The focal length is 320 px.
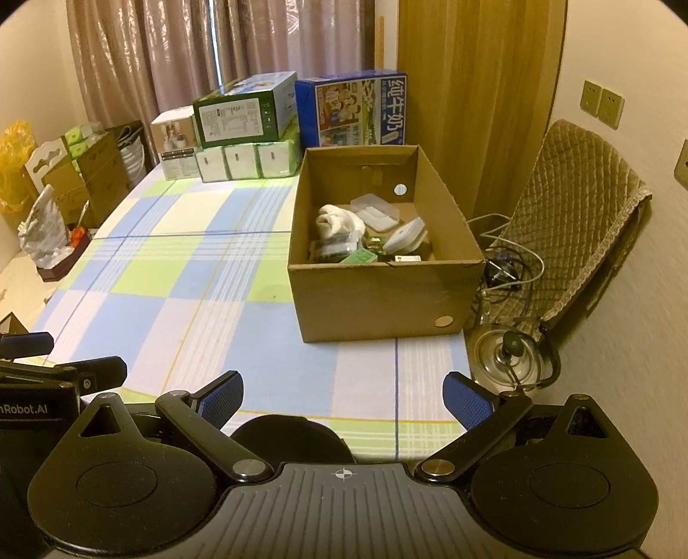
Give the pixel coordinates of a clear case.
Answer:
(374, 210)

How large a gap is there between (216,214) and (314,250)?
0.958 ft

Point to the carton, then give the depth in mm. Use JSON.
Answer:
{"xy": [379, 292], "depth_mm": 353}

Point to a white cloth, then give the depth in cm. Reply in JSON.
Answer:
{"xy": [338, 223], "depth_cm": 51.3}

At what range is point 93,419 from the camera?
0.203ft

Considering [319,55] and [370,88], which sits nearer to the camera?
[370,88]

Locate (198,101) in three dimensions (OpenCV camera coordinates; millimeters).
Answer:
(-335, -456, 592)

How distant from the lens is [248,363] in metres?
0.402

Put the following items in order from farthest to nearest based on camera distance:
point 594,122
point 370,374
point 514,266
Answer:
point 514,266
point 594,122
point 370,374

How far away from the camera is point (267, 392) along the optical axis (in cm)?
37.4

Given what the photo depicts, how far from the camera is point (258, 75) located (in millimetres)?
738

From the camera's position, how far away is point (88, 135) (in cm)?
111.7

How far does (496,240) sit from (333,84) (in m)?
0.749

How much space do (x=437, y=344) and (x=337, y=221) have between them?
249mm

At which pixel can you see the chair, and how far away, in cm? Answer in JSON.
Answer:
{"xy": [576, 223], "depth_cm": 63.3}

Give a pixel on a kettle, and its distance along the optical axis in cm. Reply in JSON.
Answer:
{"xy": [512, 357], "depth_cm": 54.5}

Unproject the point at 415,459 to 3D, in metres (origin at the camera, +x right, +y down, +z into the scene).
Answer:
(0.079, 0.176, 0.313)

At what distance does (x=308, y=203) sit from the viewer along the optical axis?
21.55 inches

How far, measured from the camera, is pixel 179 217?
0.655 m

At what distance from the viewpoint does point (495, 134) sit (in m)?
0.834

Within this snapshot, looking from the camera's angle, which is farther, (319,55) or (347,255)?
(319,55)

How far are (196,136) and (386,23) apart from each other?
2.416 ft

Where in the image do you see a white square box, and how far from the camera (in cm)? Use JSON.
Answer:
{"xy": [404, 234], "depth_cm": 48.6}
